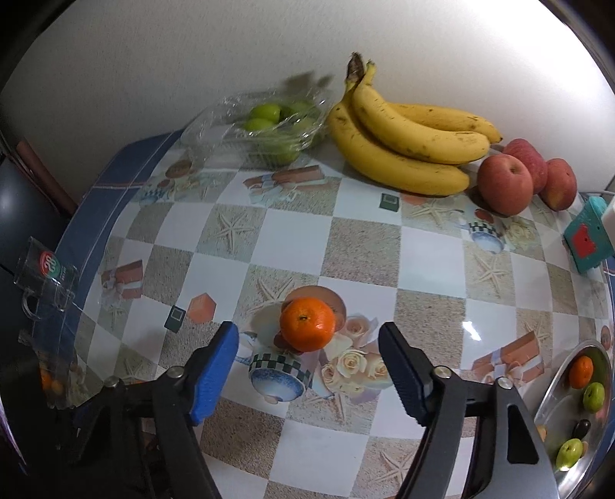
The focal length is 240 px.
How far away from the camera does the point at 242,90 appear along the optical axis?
0.295m

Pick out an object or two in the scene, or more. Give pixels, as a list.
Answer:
- teal box (586,238)
- glass mug (46,275)
- steel plate (553,395)

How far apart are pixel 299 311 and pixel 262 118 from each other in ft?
0.877

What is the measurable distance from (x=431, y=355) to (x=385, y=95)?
0.321 metres

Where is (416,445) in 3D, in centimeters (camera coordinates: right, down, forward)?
(8.6, 14.3, 12.8)

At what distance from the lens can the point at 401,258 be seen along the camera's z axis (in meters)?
0.195

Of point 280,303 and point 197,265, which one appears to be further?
point 197,265

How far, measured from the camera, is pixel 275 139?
23.2cm

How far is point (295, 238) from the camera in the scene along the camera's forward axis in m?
0.218

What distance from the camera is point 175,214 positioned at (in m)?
0.253

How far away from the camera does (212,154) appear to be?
282mm

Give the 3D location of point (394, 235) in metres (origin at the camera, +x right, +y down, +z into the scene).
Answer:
(0.081, -0.026, 0.206)

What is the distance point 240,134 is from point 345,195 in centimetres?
13.3

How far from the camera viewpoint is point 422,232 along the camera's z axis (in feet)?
0.669

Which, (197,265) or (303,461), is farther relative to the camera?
(197,265)

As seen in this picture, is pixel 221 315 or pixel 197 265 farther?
pixel 197 265

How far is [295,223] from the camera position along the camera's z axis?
0.225 m

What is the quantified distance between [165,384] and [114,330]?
22.8 cm
